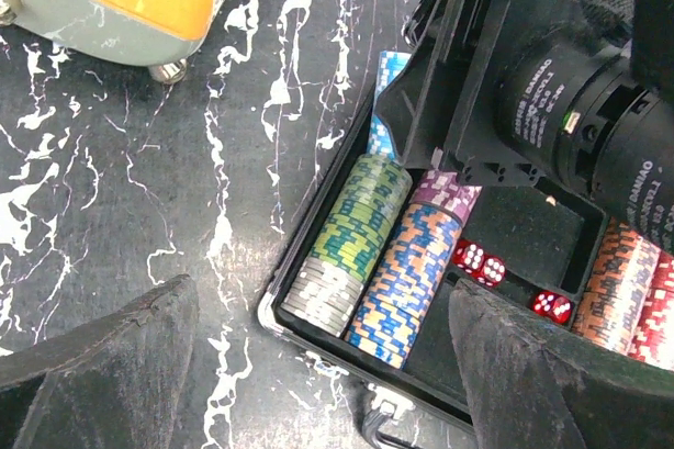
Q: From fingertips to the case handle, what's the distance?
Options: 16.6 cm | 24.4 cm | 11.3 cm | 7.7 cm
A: 16.6 cm
